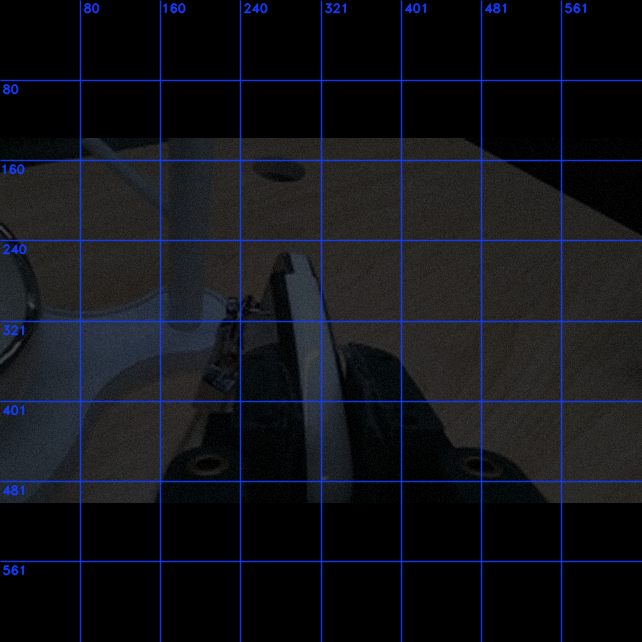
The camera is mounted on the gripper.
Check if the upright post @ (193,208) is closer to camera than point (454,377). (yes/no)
Yes
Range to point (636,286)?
44.0 cm
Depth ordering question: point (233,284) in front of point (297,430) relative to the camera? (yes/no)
No
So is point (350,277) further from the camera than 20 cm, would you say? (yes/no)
Yes
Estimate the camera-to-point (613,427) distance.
31.3 cm
